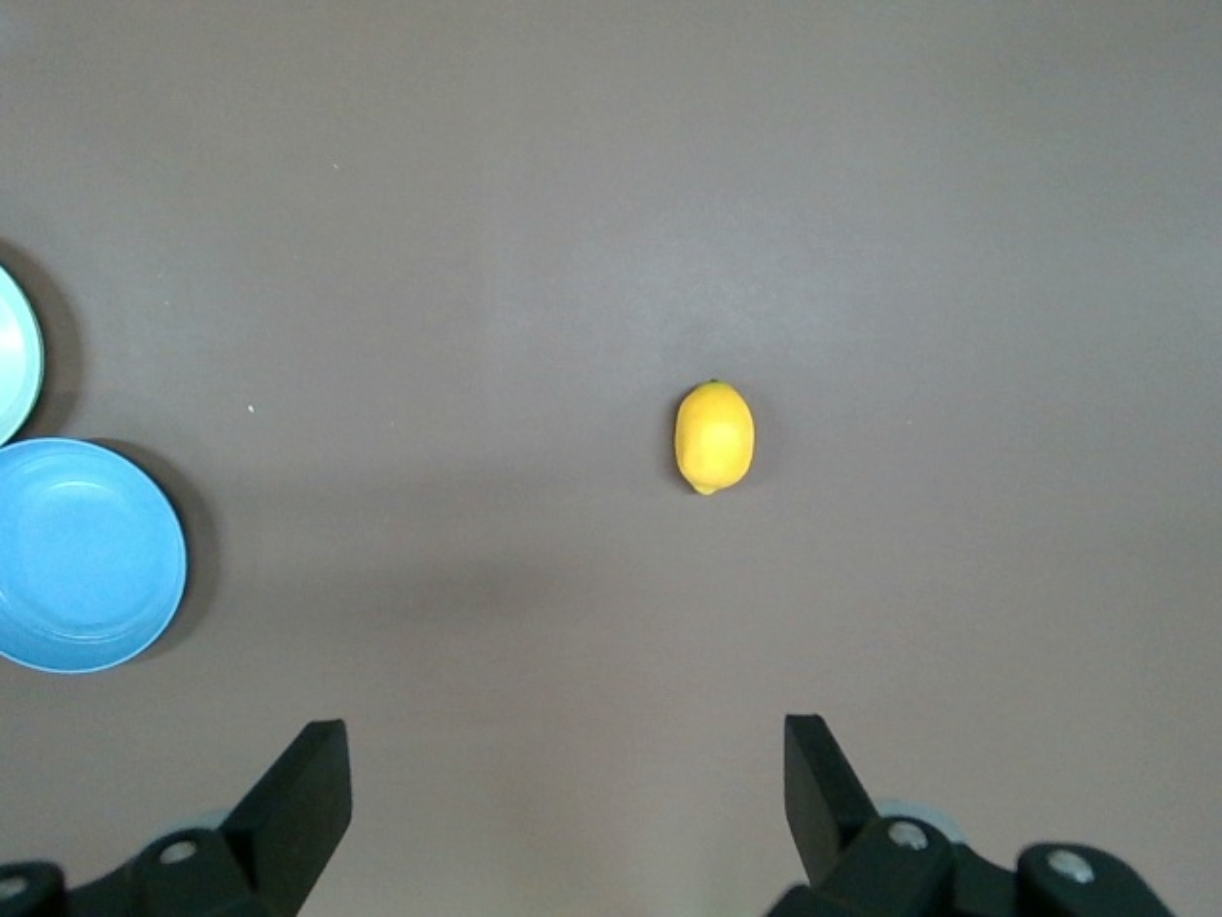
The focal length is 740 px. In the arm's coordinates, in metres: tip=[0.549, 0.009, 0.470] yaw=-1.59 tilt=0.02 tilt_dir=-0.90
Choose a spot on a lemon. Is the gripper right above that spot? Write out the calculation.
Lemon: pixel (715, 428)
Where the gripper would land: (590, 473)
Offset right in the picture: about 0.098 m
Offset up in the picture: about 0.041 m
Picture right, in the arm's axes = (cos(yaw), sin(yaw)) = (cos(-1.59), sin(-1.59)) = (-0.019, -1.000)
Picture up, in the arm's axes = (-sin(yaw), cos(yaw)) = (1.000, -0.019)
Move = offset right * picture right + offset up * picture up = 0.098 * (-0.019, -1.000) + 0.041 * (1.000, -0.019) = (0.039, -0.099) m
Goal = tip + move = (0.549, 0.009) + (0.039, -0.099) = (0.588, -0.090) m
Length of the move = sqrt(0.039^2 + (-0.099)^2) = 0.106 m
Lined up (within 0.02 m)? 0.106 >= 0.02, so no
